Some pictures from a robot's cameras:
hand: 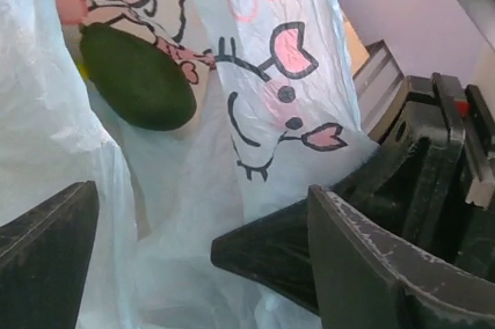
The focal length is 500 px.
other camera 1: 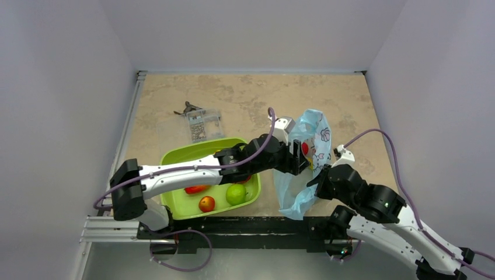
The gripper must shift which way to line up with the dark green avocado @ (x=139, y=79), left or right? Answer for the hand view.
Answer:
Left
